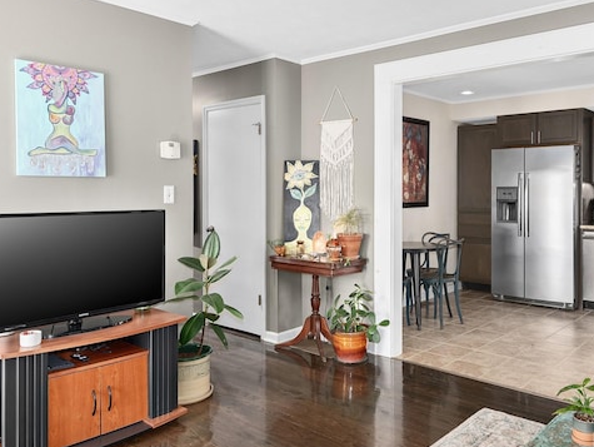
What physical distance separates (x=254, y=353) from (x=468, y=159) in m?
4.14

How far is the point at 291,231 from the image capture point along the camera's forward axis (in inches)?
191

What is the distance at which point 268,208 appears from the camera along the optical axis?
4.84 metres

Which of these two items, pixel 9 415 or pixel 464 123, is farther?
pixel 464 123

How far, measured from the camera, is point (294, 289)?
16.3ft

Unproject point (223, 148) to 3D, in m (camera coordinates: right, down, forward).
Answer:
(-0.71, -0.73, 5.28)

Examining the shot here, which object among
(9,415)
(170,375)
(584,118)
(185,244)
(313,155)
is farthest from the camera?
(584,118)

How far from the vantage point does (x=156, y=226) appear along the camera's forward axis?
10.9 ft

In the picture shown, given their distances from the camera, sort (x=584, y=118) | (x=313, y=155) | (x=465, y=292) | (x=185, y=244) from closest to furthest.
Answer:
1. (x=185, y=244)
2. (x=313, y=155)
3. (x=584, y=118)
4. (x=465, y=292)

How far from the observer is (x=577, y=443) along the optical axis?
78.9 inches

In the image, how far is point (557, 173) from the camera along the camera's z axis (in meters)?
6.06

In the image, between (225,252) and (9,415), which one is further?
(225,252)

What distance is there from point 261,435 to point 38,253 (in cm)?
153

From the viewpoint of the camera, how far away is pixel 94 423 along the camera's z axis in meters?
2.91

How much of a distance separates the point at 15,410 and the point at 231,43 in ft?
9.94

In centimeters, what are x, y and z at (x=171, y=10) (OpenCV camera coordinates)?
(-83, -141, 360)

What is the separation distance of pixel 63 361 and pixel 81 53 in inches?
70.2

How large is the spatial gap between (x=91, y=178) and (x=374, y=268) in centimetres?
229

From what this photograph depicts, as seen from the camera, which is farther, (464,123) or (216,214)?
(464,123)

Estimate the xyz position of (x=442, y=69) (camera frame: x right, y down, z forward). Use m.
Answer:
(1.08, -1.14, 3.96)

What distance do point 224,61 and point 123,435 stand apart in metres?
3.31

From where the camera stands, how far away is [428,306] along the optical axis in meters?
5.99

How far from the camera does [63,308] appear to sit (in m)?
2.94
